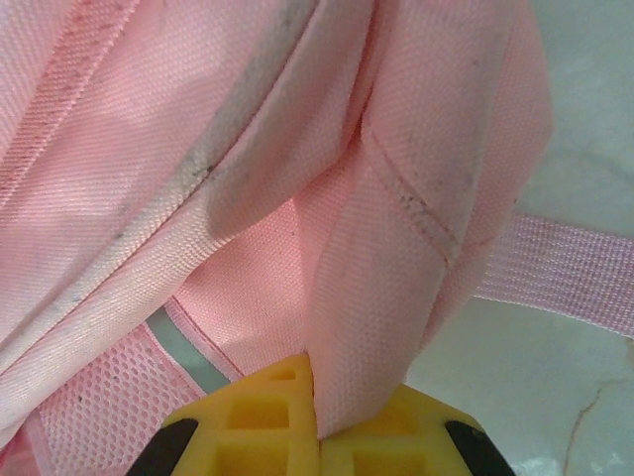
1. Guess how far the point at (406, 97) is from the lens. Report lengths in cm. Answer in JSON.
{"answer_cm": 6.2}
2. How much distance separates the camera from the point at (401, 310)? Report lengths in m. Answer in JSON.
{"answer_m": 0.066}
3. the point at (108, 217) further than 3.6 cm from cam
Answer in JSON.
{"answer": true}
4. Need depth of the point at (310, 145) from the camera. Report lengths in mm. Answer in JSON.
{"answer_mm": 80}
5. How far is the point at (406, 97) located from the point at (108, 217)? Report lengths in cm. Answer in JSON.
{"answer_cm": 6.5}
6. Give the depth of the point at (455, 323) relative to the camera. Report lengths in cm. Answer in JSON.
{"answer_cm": 12.1}
